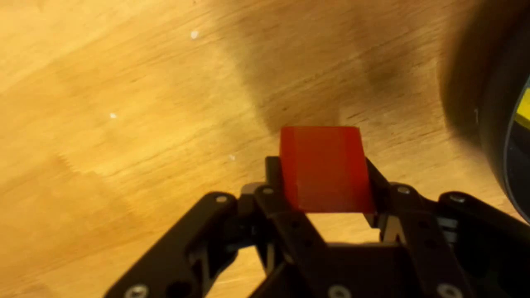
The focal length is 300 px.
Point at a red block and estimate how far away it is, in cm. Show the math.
Position in the image: (325, 165)
Edge pixels: (281, 169), (367, 169)
Span in pixels = 367 - 281 = 86 px
True span: about 4.2 cm
Depth = focal length * true span / span in pixels = 300 * 4.2 / 86 = 14.7 cm
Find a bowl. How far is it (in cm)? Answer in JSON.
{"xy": [494, 119], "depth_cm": 14.8}
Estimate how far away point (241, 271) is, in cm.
28.9
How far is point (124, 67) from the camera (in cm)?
19.8
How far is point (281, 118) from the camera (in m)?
0.211
